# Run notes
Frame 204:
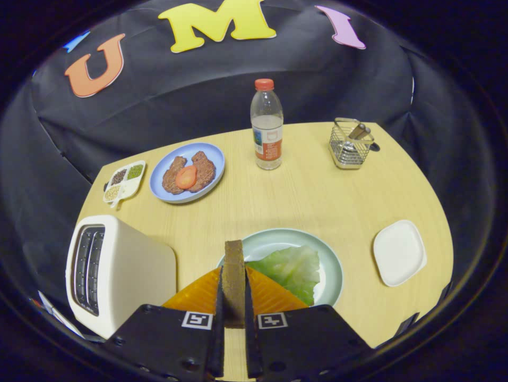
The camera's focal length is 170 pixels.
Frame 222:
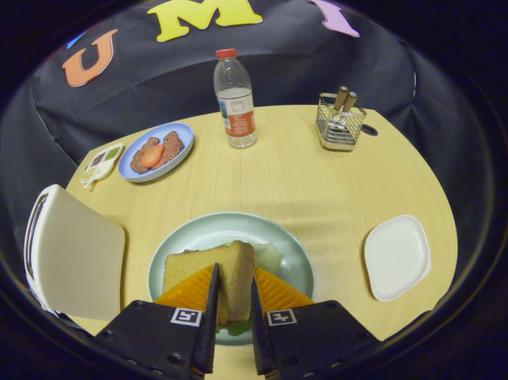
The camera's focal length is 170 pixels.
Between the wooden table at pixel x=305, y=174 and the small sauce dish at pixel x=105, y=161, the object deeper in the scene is the small sauce dish.
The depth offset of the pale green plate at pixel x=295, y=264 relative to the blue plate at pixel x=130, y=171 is -14.0 cm.
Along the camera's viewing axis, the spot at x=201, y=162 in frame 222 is 32.7 cm out.
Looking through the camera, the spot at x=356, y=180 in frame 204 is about 36.0 cm away.
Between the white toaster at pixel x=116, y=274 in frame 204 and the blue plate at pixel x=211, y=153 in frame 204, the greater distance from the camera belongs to the blue plate.
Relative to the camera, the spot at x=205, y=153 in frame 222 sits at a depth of 34.4 cm.
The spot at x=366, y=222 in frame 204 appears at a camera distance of 28.9 cm.
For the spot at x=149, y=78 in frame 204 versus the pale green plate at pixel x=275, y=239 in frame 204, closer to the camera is the pale green plate at pixel x=275, y=239 in frame 204.
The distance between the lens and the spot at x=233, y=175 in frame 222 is 29.7 cm.
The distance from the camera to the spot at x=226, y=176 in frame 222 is 29.7 cm.
